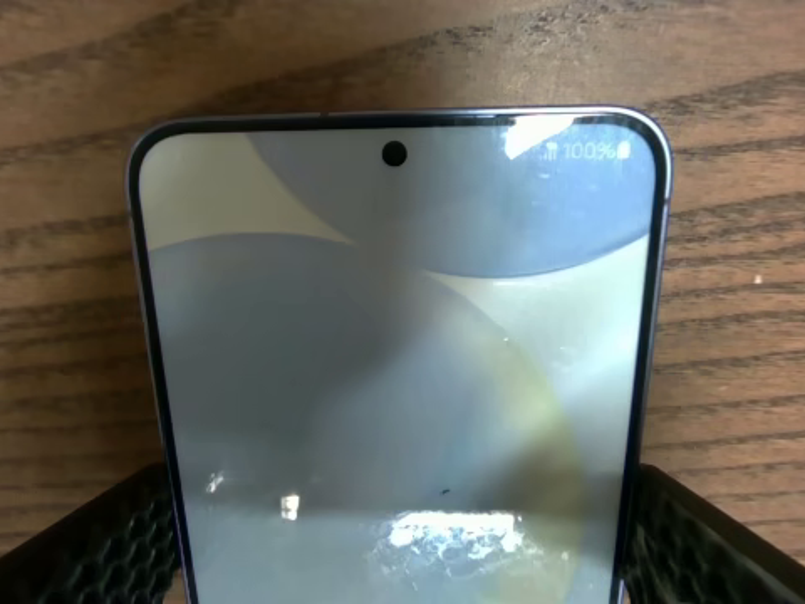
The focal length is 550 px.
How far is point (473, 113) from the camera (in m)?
0.07
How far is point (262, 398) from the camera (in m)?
0.08
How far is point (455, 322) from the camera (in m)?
0.08
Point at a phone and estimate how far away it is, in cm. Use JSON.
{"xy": [398, 260], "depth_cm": 7.7}
